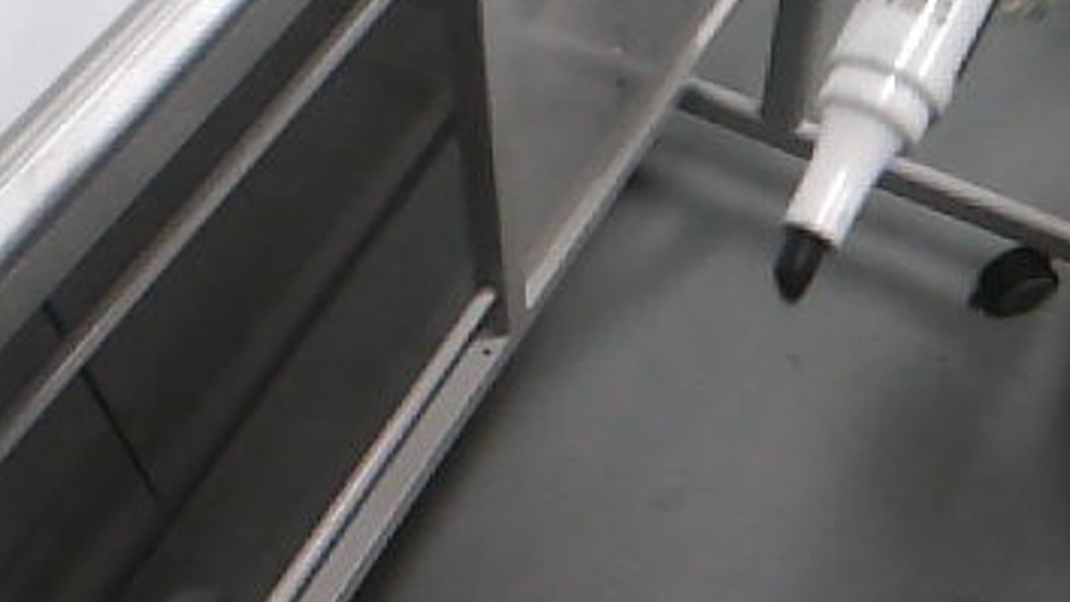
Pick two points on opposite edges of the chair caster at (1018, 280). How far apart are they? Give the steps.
Real size ≈ 7.0 cm
Endpoints: (978, 308), (1048, 261)
Apparent size = sqrt((1048 - 978)^2 + (308 - 261)^2) = 84 px
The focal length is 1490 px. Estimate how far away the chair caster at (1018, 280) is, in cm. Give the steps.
Depth = focal length * real size / apparent size = 1490 * 7.0 / 84 = 124.2 cm
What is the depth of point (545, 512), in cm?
118.3
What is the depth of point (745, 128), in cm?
132.4
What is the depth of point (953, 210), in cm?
128.6
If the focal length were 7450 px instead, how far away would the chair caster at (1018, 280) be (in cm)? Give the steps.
Depth = focal length * real size / apparent size = 7450 * 7.0 / 84 = 620.8 cm
